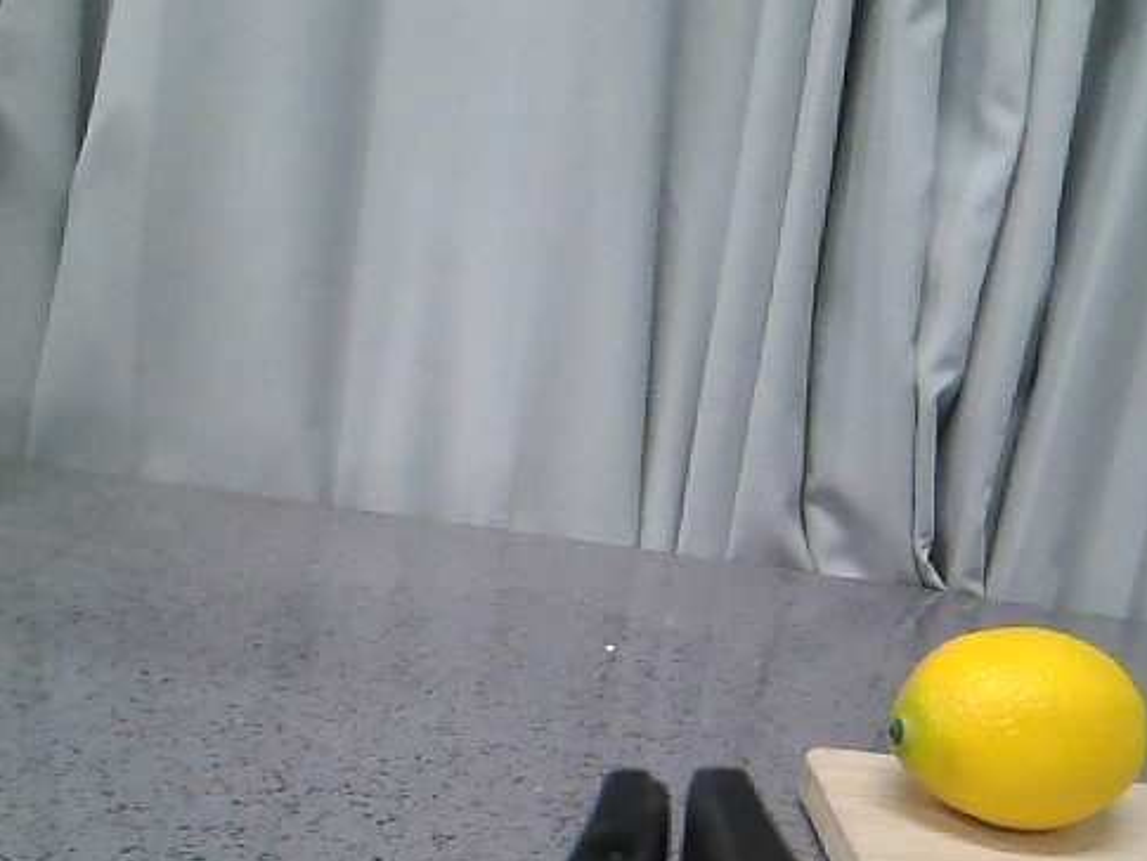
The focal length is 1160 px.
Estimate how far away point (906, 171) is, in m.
0.691
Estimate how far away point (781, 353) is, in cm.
71.9
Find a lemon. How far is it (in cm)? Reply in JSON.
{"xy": [1018, 722], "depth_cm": 36.1}
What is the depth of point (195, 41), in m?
0.657
